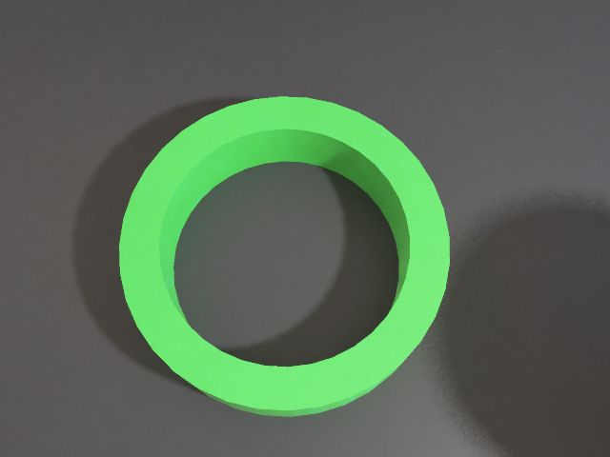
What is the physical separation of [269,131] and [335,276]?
53mm

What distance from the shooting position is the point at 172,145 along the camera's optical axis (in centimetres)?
21.2

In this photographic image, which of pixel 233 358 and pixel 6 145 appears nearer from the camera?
pixel 233 358

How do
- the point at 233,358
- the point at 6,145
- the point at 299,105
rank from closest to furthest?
the point at 233,358 < the point at 299,105 < the point at 6,145

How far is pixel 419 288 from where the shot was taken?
0.196 m

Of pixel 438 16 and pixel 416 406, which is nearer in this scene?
pixel 416 406

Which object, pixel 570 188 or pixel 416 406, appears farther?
pixel 570 188

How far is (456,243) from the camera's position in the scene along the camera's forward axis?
8.90 inches

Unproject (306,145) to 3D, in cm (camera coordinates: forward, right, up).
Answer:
(22.3, 0.0, 2.8)

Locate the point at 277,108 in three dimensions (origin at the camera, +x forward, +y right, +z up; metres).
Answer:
(0.216, -0.009, 0.039)

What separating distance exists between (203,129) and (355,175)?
5.4cm

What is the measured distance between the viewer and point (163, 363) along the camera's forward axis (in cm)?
21.2

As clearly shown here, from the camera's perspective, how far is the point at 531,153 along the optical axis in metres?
0.238

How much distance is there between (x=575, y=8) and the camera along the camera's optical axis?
259 mm

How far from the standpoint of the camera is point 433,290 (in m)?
0.196

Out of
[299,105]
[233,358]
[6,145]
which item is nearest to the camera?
[233,358]

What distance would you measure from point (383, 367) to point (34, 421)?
11.0 centimetres

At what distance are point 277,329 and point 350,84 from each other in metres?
0.096

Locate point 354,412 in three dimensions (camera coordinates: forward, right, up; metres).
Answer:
(0.207, 0.015, -0.058)

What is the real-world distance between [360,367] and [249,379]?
0.032 m

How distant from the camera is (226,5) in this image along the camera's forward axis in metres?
0.259

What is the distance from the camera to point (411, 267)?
0.198 meters
